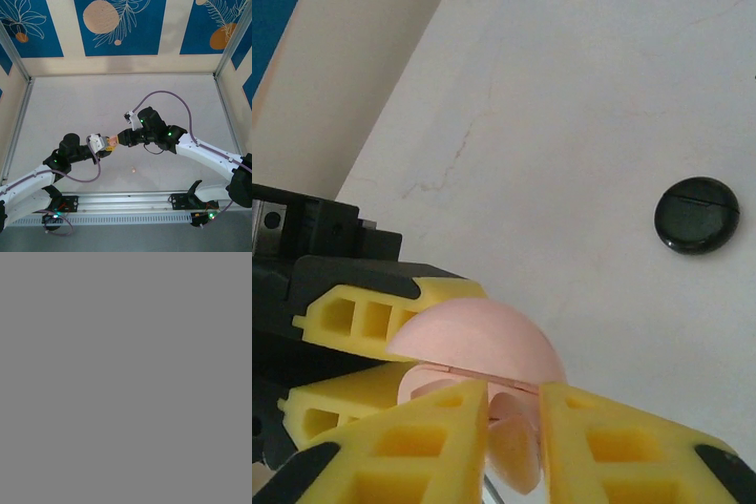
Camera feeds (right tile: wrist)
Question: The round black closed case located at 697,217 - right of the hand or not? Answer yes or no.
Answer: Yes

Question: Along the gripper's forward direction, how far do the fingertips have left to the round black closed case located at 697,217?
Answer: 16.4 cm

